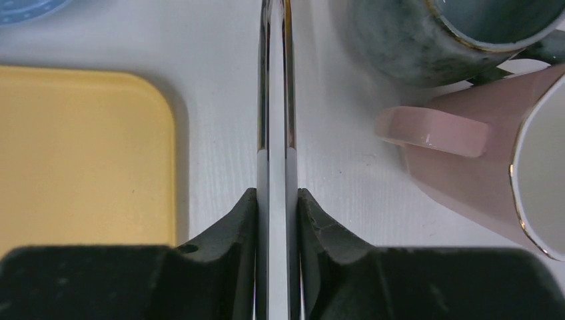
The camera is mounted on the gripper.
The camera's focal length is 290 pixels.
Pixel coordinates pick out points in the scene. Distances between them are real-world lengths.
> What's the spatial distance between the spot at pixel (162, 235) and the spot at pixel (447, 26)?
Roughly 20.9 cm in a straight line.
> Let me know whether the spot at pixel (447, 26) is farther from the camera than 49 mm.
Yes
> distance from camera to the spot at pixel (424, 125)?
Its depth is about 11.4 cm.
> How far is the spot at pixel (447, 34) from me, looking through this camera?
Its depth is about 12.2 cm.
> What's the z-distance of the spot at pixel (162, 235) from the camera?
The depth is 20.7 cm.
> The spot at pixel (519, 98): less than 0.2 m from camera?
Yes
